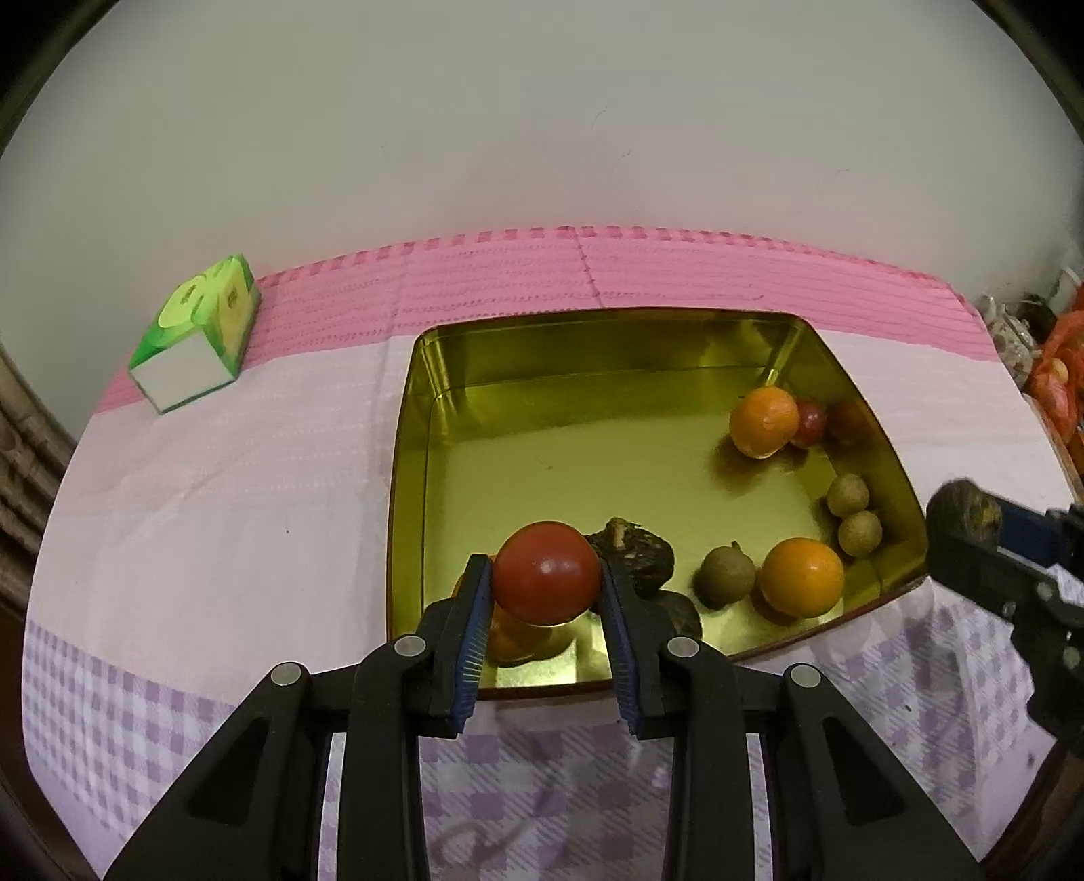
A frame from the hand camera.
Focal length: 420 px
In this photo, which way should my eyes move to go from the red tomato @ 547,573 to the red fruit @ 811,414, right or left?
right

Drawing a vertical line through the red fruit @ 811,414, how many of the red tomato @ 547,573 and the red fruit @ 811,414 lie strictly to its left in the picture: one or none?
one

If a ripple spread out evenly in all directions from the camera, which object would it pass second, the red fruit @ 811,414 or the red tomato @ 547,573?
the red fruit

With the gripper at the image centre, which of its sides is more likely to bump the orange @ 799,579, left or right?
right

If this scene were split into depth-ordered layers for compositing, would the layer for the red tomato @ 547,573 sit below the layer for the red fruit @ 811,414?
no

